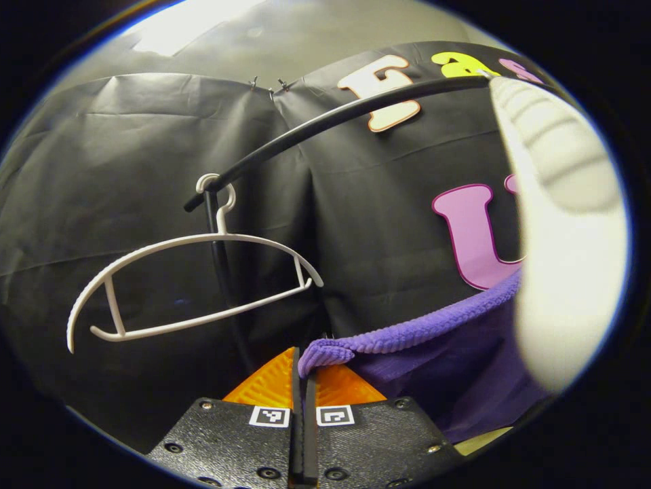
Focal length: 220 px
Q: I want to know how far the curved black rail at (331, 122) is from the surface at (265, 296). Give it in centimetres. Digits only.
A: 37.7
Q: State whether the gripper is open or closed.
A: The gripper is closed, with its jaws pinched together.
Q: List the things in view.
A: White hanger, curved black rail, purple fabric, decorative letters, black backdrop, gripper, blurry white object
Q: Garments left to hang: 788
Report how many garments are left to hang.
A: 788 garments
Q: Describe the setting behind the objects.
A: The scene is set against a black sheet hung as a backdrop, with colourful letters on it.
